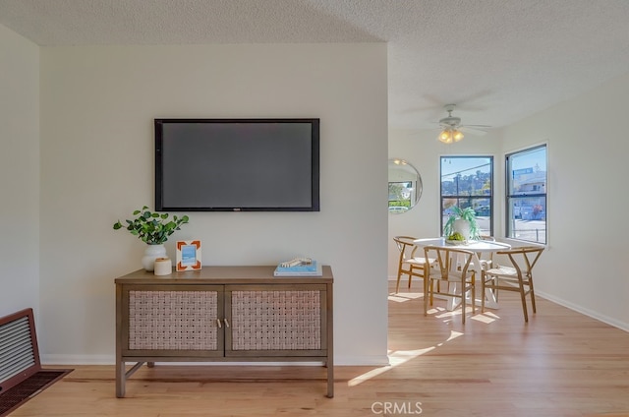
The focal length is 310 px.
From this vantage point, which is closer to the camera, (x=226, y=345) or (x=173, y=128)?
(x=226, y=345)

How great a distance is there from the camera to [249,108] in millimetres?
2371

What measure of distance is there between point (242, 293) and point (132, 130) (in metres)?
1.50

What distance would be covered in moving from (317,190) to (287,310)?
876mm

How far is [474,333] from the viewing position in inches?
114

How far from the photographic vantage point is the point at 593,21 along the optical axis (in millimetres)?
2127

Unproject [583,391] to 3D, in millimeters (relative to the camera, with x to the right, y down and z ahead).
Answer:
(1708, 1164, 1996)

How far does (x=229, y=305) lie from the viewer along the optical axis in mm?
1955

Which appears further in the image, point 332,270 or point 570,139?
point 570,139

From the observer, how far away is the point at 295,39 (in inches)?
91.6

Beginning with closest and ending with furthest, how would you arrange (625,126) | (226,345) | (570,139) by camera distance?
(226,345) < (625,126) < (570,139)

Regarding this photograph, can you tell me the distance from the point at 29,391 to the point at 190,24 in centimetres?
260

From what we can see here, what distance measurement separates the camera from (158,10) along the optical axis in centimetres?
199

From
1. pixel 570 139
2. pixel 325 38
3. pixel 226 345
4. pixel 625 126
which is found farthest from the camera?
pixel 570 139

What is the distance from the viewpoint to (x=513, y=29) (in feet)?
7.28

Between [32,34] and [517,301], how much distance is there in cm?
534

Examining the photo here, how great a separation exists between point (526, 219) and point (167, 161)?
4.67 m

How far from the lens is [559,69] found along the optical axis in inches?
113

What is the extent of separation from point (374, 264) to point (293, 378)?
0.99 metres

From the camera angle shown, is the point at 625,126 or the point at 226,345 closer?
the point at 226,345

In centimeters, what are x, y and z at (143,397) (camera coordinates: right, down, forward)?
(-106, 118, 195)

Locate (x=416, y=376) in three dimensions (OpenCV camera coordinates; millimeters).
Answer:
(707, 1165, 2184)

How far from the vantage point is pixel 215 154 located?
7.67 feet
